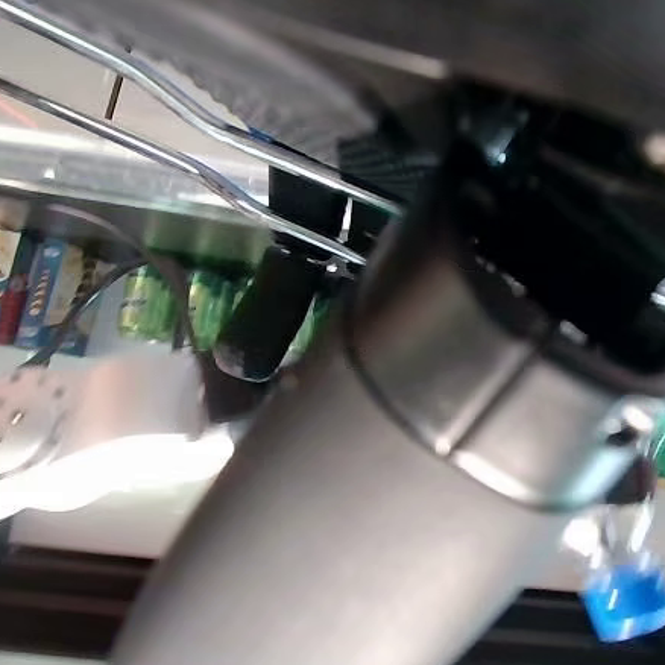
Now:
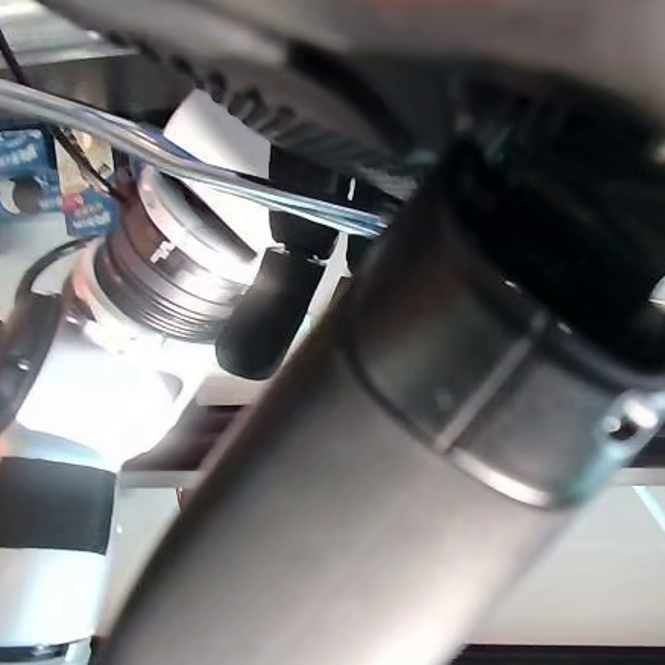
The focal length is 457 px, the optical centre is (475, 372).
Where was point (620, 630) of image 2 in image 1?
out of view
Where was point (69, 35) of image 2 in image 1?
[6, 164]
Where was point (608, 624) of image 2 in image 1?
out of view
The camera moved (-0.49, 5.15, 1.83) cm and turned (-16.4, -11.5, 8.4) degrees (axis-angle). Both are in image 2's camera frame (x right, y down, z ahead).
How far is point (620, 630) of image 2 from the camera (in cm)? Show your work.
Match in image 1: out of view, so can't triangulate
Depth by eye ≈ 75.6 cm
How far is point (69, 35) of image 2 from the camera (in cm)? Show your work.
Match in image 1: (6, 164)
Lens distortion: too large to triangulate
Depth by eye ≈ 37.9 cm
